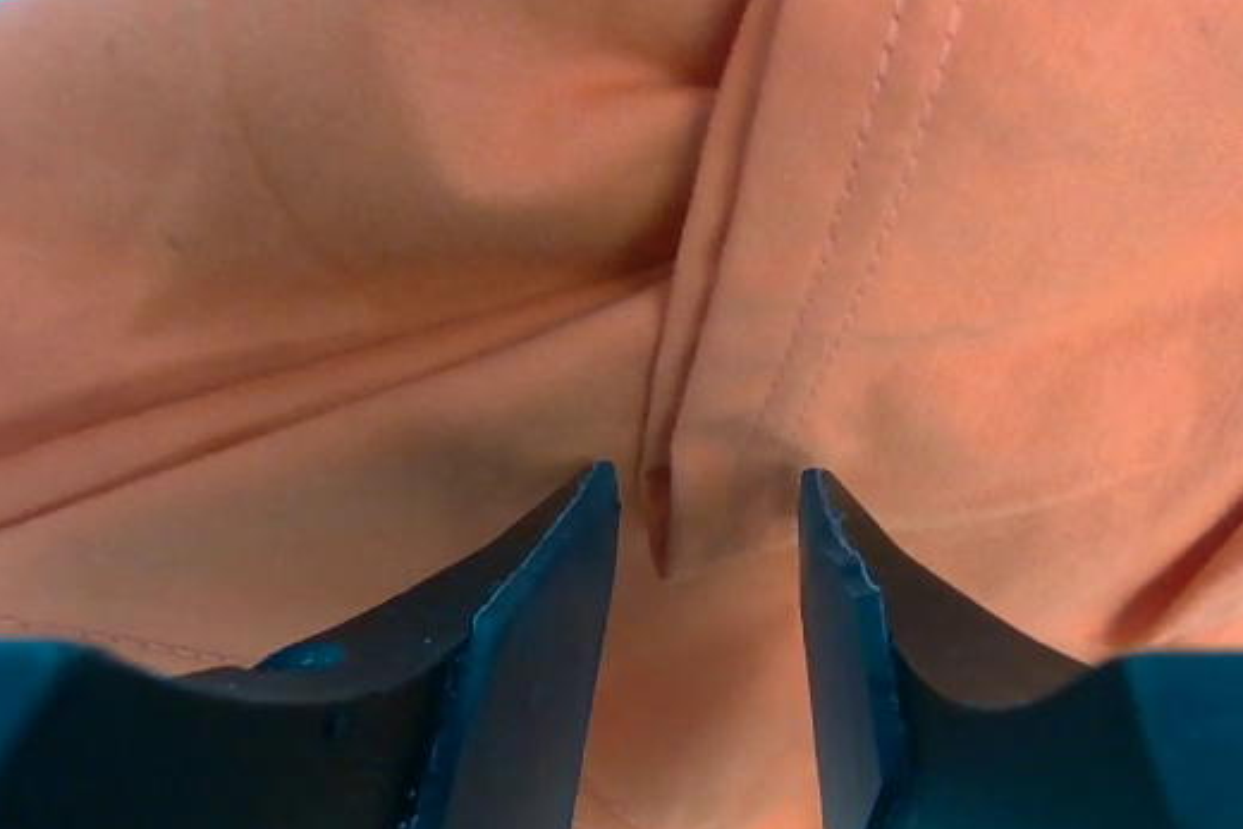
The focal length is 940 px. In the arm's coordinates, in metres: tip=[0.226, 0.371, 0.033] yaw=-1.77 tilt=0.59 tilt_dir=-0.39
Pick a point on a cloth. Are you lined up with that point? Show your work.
Cloth: at (1014, 166)
Going straight down, the gripper lands at: (706, 493)
Offset right in the image ≈ 0.034 m
Offset up in the image ≈ 0.054 m
Image right, in the arm's axes = (cos(yaw), sin(yaw)) = (cos(-1.77), sin(-1.77)) = (-0.198, -0.980)
Image up, in the arm's axes = (-sin(yaw), cos(yaw)) = (0.980, -0.198)
Move = offset right · image right + offset up · image up = 0.034 · (-0.198, -0.980) + 0.054 · (0.980, -0.198) = (0.046, -0.044) m
New position = tip + move = (0.226, 0.371) + (0.046, -0.044) = (0.272, 0.327) m
Length of the move = √(0.046² + (-0.044)²) = 0.064 m
Lined up (within 0.02 m)? 0.064 ≥ 0.02, so no
